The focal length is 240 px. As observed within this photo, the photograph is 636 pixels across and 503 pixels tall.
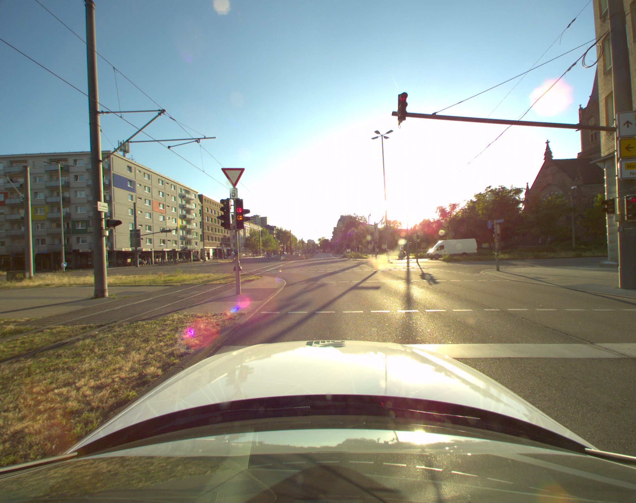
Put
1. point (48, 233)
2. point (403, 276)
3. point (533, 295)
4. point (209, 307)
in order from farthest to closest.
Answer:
point (48, 233), point (403, 276), point (533, 295), point (209, 307)

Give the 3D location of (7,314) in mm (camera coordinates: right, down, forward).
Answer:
(-8813, 1771, 6668)

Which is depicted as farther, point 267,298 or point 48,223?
point 48,223

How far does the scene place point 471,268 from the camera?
1830 centimetres

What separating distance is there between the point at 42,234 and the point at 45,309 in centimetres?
5645

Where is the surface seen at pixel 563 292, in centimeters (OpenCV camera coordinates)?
(831, 145, 820)

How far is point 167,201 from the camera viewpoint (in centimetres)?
5834

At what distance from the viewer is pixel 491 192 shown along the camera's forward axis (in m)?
42.8

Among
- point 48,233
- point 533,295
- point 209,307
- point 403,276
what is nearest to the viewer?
point 209,307

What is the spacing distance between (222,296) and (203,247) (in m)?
74.3

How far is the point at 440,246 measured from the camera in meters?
35.8

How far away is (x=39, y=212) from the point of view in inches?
1713

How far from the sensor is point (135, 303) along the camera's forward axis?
26.4 ft

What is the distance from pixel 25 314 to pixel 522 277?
19.6 metres

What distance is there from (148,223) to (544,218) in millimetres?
76875

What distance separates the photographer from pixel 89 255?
4619 cm

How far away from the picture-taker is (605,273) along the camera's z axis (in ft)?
37.0

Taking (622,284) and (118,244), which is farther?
(118,244)

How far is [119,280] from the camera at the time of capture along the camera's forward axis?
1399 centimetres

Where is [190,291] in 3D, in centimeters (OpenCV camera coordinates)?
(-567, 174, 1023)

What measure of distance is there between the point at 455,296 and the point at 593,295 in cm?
428

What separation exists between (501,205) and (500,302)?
142 ft

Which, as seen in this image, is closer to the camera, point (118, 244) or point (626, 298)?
point (626, 298)
